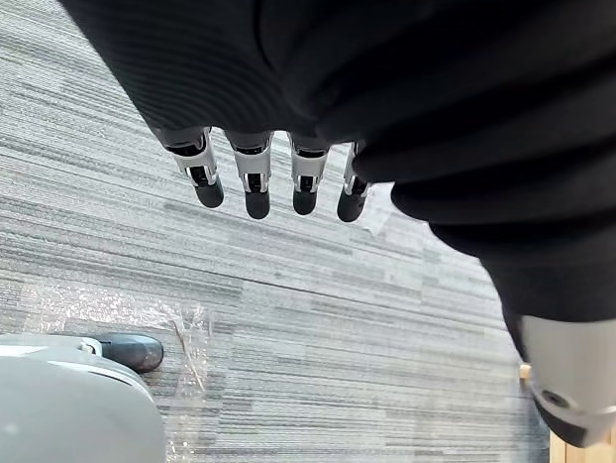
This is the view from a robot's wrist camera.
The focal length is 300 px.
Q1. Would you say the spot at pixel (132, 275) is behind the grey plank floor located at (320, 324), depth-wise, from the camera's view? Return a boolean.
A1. false

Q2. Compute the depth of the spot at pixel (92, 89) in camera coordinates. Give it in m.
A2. That's 0.583 m.

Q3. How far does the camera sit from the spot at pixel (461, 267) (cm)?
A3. I'd estimate 92.4 cm.

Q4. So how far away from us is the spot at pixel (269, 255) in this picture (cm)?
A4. Close to 66.7 cm.

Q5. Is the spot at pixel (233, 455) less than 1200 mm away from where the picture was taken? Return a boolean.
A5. true

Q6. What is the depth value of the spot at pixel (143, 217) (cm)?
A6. 57.2 cm from the camera.

